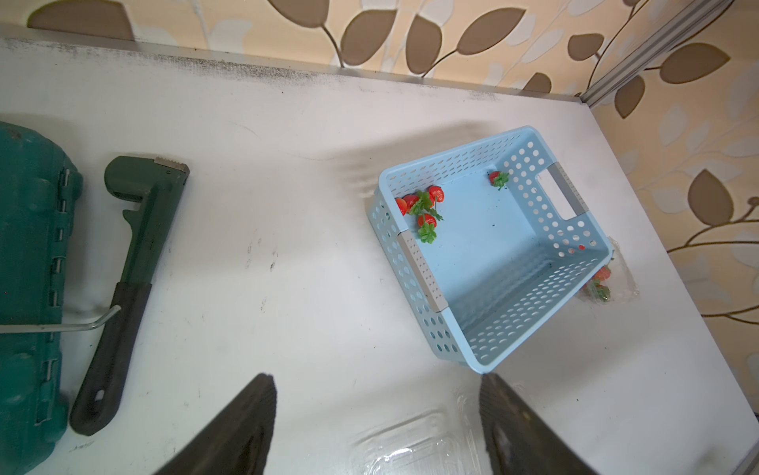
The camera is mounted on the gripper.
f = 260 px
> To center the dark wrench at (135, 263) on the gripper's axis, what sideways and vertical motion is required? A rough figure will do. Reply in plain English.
Move the gripper 22 centimeters to the left and 4 centimeters down.
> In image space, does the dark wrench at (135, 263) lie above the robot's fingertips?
Yes.
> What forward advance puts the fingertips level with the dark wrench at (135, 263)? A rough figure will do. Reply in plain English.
14 centimeters in the pointing direction.
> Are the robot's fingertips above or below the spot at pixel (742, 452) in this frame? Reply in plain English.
In the frame, the robot's fingertips are above the spot at pixel (742, 452).
